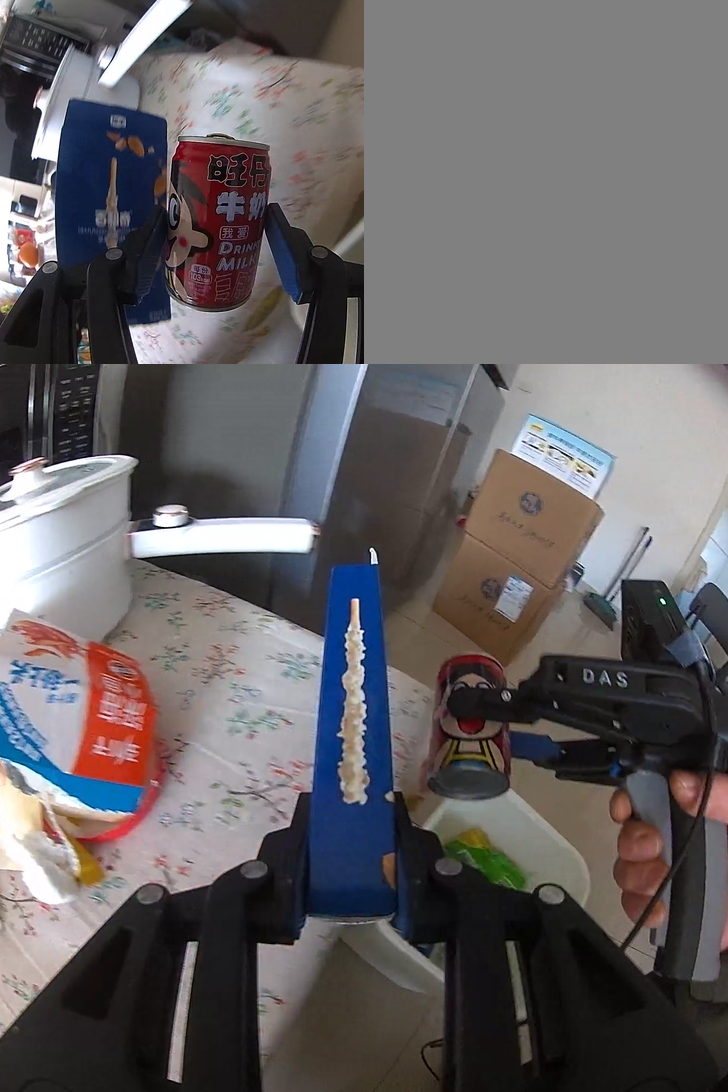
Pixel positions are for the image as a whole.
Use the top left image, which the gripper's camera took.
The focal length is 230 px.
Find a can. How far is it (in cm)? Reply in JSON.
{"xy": [219, 186], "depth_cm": 9.1}
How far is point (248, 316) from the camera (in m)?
0.19
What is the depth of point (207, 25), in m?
0.51
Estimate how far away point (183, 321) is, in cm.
22.0
